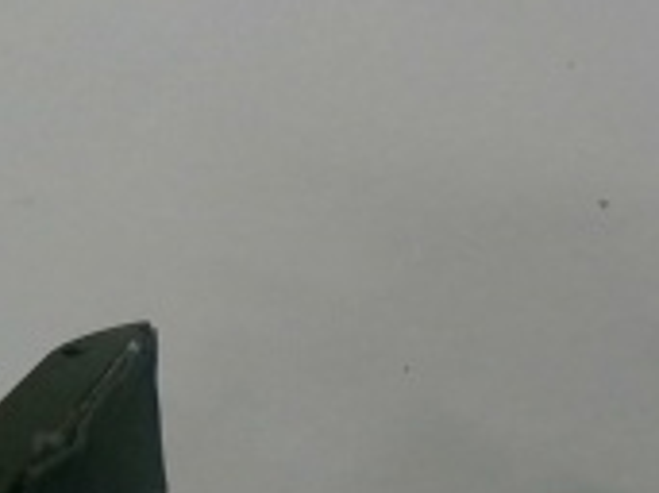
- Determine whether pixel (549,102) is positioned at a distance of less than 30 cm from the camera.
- Yes.
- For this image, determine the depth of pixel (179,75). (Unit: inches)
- 7.8 in.
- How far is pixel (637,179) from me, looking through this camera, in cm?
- 15.8 cm.
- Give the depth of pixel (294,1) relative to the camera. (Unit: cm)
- 20.8 cm.
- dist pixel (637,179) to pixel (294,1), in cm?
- 9.5 cm.
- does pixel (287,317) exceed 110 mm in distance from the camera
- Yes.
